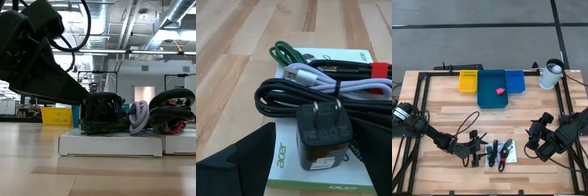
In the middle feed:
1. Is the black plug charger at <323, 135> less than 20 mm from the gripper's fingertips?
yes
